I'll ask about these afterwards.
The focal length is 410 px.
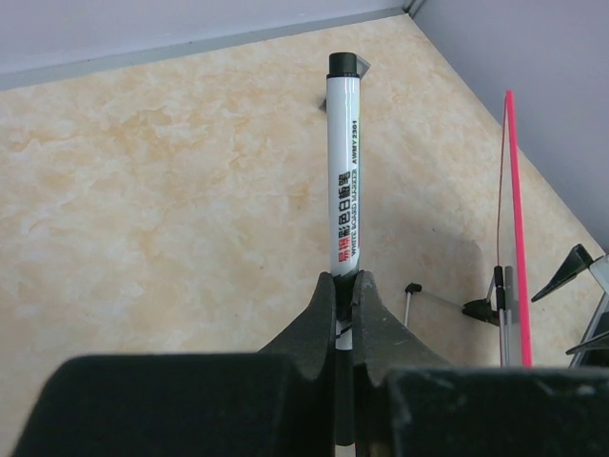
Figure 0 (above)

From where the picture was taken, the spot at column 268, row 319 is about 459 mm away.
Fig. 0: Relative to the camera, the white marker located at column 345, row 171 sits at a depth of 132 mm.
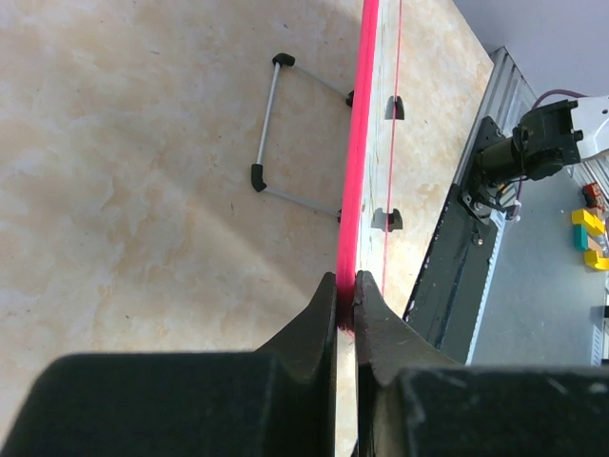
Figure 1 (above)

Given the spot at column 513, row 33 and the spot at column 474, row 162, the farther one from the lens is the spot at column 513, row 33.
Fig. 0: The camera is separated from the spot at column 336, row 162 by 132 mm.
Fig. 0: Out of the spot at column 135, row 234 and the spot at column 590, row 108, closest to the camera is the spot at column 135, row 234.
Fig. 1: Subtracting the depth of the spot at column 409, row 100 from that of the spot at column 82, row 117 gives -240 mm.
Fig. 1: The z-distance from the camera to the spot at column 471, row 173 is 599 mm.
